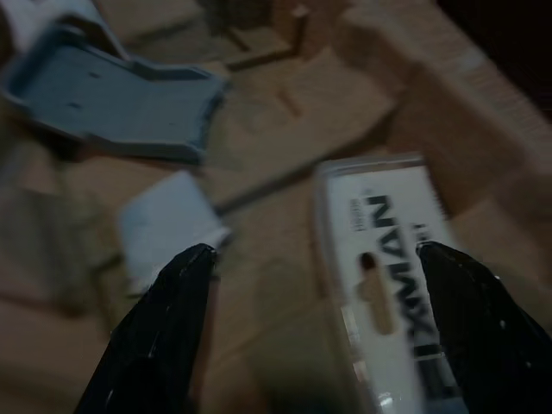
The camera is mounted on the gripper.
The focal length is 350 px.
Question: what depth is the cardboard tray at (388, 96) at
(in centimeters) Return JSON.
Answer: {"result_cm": 15.7}

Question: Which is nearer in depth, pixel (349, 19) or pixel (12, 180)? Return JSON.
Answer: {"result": "pixel (12, 180)"}

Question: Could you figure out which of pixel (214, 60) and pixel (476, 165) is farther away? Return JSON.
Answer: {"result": "pixel (214, 60)"}

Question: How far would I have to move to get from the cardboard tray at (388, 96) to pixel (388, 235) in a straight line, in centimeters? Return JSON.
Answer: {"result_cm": 6.8}

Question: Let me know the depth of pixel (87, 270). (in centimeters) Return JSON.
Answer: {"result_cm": 11.7}

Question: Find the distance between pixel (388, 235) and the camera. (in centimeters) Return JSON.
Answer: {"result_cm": 12.6}

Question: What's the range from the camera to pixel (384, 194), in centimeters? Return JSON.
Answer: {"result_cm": 13.5}

